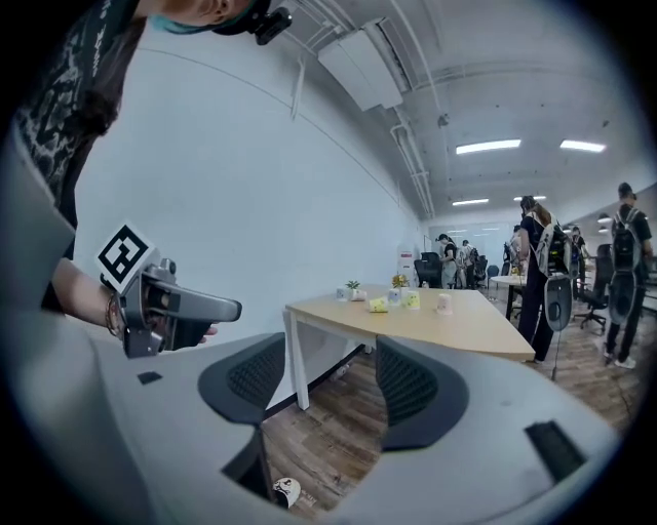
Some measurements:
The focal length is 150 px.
Along the camera's viewing axis, the surface at x=302, y=370 is 81.1 centimeters out.
Comparing how far the surface at x=248, y=272 and the surface at x=394, y=331 are from the camera, the farther is the surface at x=248, y=272.
The camera's distance to the surface at x=394, y=253 comes out to 255.4 centimeters.
The real-world distance between the surface at x=268, y=373 and the surface at x=394, y=253 is approximately 274.0 centimeters.
The surface at x=268, y=373 is at a depth of 8.5 centimeters.
